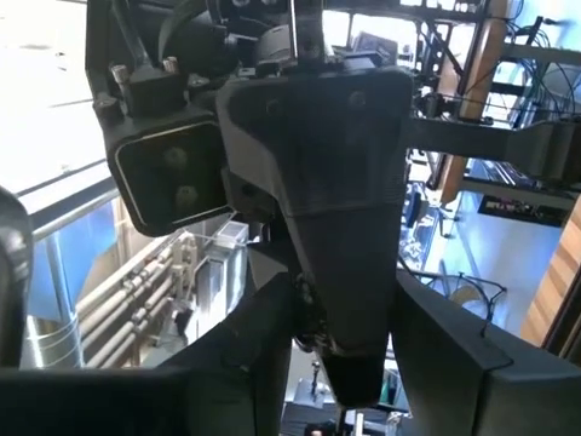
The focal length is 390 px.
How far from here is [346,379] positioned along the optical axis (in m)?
0.10

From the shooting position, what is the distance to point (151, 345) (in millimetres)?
3869

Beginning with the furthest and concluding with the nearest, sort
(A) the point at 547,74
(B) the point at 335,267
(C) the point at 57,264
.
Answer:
1. (A) the point at 547,74
2. (C) the point at 57,264
3. (B) the point at 335,267

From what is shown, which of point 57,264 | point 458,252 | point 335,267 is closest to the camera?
point 335,267

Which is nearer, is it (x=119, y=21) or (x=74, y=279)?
(x=119, y=21)

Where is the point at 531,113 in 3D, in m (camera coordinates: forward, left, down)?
(2.437, -1.556, -0.675)

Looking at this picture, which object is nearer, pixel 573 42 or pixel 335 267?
pixel 335 267

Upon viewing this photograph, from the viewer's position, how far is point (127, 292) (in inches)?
133.80

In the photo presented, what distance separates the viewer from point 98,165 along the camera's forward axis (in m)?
2.06

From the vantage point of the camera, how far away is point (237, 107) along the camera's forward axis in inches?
3.73

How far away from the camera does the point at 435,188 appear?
190.8 centimetres

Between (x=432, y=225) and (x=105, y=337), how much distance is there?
3.65 meters

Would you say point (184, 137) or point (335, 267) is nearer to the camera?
point (335, 267)

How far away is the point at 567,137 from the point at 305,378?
439.6 cm

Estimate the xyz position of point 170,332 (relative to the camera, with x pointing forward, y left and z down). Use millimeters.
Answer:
(3959, 1198, 1145)

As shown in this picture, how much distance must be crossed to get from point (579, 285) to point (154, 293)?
12.266 feet

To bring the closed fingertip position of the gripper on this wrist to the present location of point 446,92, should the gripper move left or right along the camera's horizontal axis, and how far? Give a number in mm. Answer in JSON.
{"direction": "right", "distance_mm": 726}

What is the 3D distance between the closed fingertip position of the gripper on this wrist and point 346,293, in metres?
0.02

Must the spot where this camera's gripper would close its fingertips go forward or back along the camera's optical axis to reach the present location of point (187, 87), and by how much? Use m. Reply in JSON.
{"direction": "forward", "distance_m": 0.047}

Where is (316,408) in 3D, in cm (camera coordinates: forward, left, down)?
(406.9, -27.6, 200.2)

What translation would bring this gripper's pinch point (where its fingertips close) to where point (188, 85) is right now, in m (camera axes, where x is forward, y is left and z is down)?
(0.047, 0.055, -0.072)

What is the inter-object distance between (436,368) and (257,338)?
35 mm

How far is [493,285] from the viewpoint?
2.98 meters

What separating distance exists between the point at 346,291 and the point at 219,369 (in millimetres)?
42

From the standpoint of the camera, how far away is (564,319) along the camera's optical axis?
1.885ft

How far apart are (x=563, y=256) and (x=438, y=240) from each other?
14.107 ft

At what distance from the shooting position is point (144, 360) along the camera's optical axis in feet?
12.22
